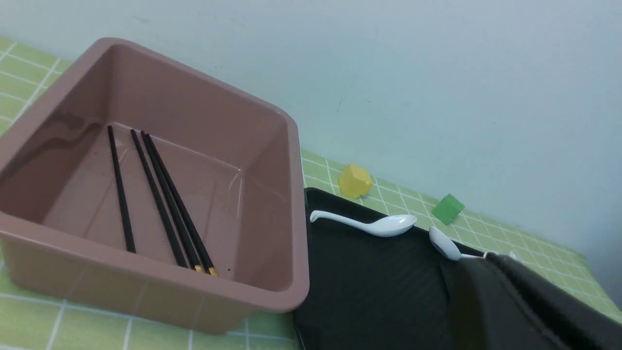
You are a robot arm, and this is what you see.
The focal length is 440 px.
(1) Distance from camera: which is greater, the spot at pixel (234, 257) or the spot at pixel (507, 45)?
Solution: the spot at pixel (507, 45)
(2) Distance from camera: which is greater, the spot at pixel (55, 293) or the spot at pixel (130, 226)?
Solution: the spot at pixel (130, 226)
(3) Distance from camera: which is greater, the spot at pixel (277, 224) or the spot at pixel (45, 50)?
Solution: the spot at pixel (45, 50)
(4) Determine the distance from the spot at pixel (140, 94) to the spot at pixel (234, 257).
Solution: 21.4cm
(5) The spot at pixel (130, 226) to the spot at pixel (45, 50), how far?
Solution: 30.3cm
(6) If I'm looking through this camera, how far away is the spot at pixel (140, 94)?
Solution: 49.0cm
(7) what's the real distance the spot at pixel (55, 293) to the spot at pixel (507, 45)
Solution: 61.7cm
